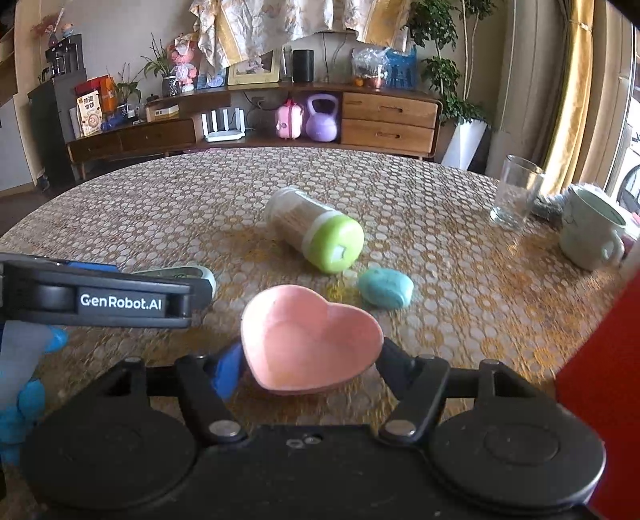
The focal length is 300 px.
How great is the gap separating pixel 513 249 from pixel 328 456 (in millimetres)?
308

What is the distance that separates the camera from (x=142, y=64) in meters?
1.43

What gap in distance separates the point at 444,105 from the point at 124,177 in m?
1.49

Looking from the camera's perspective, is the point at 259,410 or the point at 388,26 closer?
the point at 259,410

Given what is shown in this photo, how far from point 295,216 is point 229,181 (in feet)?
0.61

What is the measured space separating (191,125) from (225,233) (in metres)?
1.59

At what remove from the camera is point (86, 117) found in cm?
144.2

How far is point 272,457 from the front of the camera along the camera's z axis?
0.158 feet

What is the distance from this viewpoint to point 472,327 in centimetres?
19.3

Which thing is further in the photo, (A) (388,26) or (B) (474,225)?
(A) (388,26)

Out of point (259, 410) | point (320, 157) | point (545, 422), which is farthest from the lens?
point (320, 157)

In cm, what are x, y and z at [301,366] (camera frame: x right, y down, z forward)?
(-0.6, 4.3, 13.2)

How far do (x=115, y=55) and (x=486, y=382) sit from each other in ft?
8.45

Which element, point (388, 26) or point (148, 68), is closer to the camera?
point (388, 26)

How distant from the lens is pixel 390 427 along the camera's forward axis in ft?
0.18

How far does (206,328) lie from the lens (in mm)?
191

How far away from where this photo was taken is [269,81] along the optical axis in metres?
1.50

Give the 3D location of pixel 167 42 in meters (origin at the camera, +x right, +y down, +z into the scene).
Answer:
(-0.958, -1.506, 1.326)

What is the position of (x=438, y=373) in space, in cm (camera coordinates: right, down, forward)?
(3.8, 3.1, 8.2)

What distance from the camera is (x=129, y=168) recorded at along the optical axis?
440 mm

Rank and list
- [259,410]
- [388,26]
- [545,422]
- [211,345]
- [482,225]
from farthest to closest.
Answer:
[388,26]
[482,225]
[211,345]
[259,410]
[545,422]

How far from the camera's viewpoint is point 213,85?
1.52m

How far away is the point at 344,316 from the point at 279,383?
4.9cm
